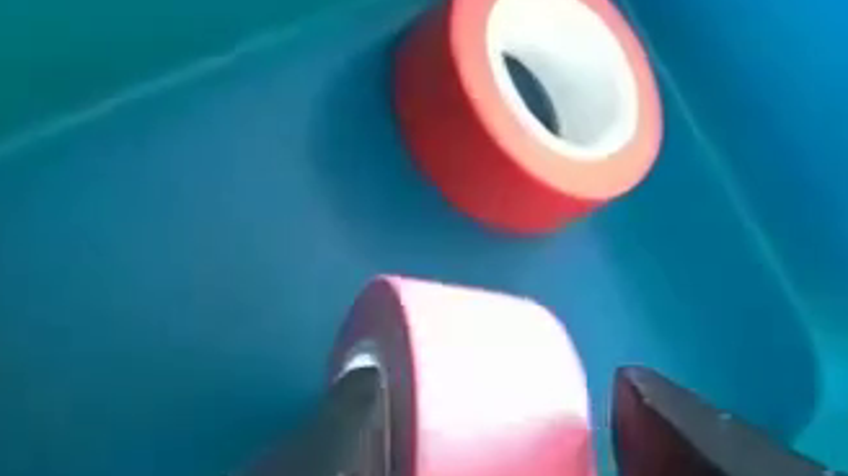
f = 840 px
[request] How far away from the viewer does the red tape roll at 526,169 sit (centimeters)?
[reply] 18.0 cm.
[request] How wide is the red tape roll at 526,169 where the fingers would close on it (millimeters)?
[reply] 59 mm.
